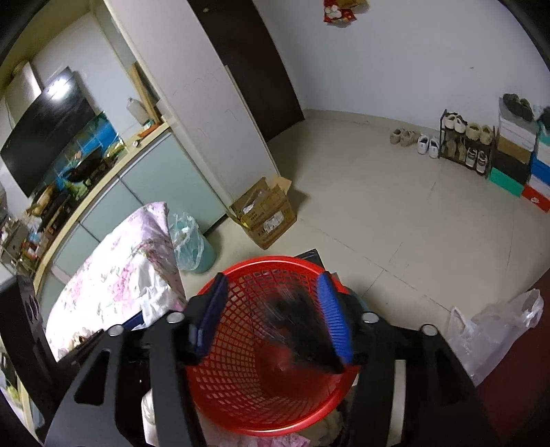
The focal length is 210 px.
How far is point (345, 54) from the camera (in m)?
1.208
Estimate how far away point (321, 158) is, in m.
1.519
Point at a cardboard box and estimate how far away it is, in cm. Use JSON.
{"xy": [264, 213], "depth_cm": 105.1}
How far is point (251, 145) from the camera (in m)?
1.012
